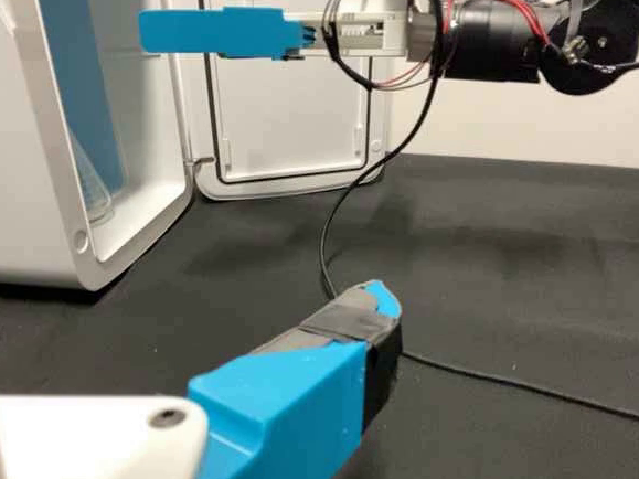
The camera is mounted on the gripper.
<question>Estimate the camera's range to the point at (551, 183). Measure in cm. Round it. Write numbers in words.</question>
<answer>sixty-eight centimetres</answer>
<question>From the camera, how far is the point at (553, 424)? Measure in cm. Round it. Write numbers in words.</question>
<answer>twenty-nine centimetres</answer>
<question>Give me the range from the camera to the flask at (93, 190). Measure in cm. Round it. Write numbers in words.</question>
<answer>fifty-four centimetres</answer>
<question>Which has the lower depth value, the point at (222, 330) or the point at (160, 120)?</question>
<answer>the point at (222, 330)</answer>
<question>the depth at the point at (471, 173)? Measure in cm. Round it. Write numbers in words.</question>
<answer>seventy-three centimetres</answer>
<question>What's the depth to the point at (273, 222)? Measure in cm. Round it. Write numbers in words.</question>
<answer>fifty-seven centimetres</answer>
